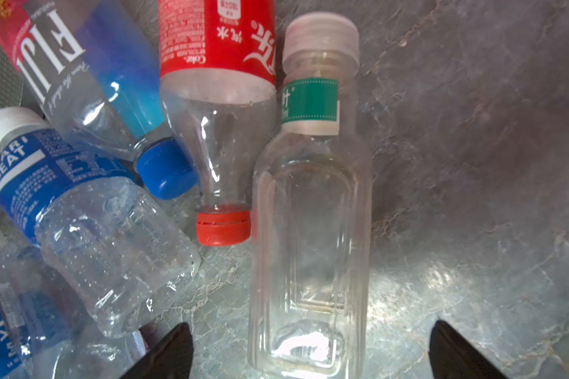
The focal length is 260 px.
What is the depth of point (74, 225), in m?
0.147
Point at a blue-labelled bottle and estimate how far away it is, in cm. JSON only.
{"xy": [68, 194], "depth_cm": 15.0}
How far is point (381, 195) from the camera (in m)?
0.166
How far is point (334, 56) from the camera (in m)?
0.131
